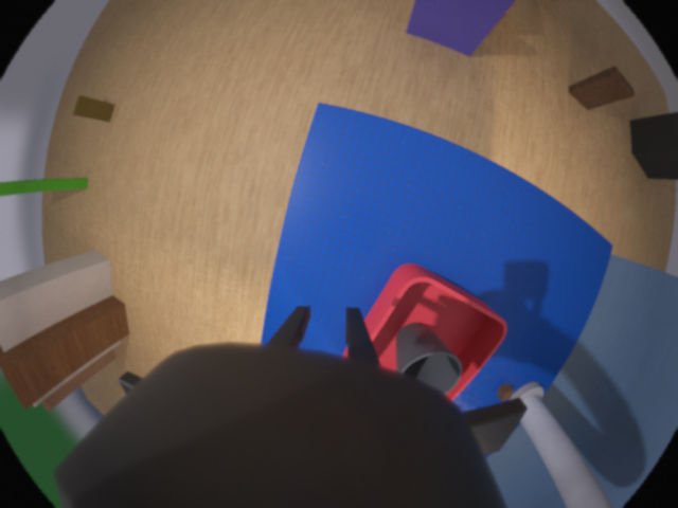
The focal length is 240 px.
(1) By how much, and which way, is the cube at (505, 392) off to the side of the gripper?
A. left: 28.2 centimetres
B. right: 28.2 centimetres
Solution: B
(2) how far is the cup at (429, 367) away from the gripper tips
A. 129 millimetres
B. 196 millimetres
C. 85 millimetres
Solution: B
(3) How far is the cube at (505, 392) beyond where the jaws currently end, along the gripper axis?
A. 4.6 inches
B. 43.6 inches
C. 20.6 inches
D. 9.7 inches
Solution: A
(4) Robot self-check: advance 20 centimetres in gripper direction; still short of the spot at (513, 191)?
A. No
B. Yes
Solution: A
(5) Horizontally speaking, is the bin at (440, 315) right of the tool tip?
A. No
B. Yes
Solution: B
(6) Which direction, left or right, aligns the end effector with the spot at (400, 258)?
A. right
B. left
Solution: A
